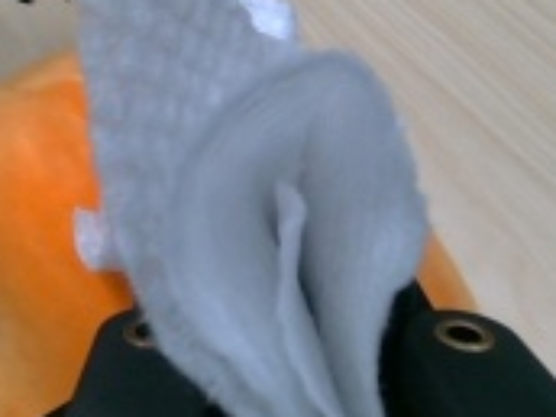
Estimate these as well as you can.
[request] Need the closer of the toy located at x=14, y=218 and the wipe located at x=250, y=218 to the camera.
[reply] wipe
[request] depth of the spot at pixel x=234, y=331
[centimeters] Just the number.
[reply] 7.0
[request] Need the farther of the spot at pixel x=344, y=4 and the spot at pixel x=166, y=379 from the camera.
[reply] spot at pixel x=344, y=4
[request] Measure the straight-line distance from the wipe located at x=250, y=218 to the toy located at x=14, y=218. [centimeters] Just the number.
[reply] 4.2
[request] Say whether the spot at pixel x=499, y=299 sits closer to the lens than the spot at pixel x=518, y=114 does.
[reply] yes
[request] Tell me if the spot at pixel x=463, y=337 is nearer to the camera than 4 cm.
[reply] no
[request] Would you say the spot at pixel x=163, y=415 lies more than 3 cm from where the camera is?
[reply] yes
